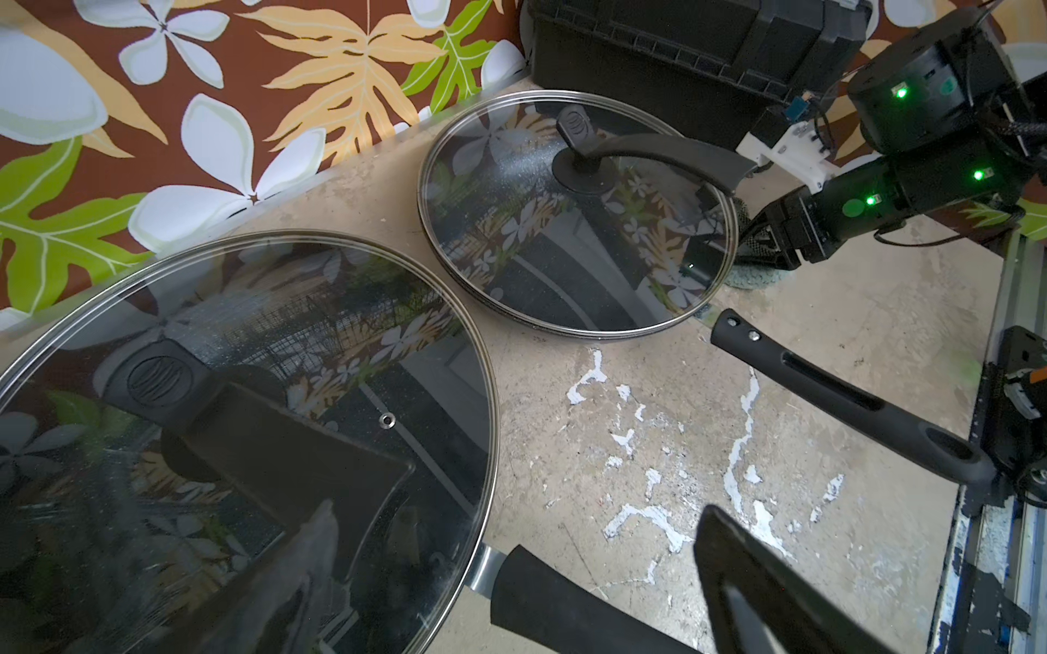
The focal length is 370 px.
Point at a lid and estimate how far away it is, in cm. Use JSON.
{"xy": [608, 264], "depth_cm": 30.6}
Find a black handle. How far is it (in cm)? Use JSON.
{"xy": [900, 430], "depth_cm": 23.4}
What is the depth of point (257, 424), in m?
0.16
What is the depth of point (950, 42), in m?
0.24
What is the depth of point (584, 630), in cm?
18.5
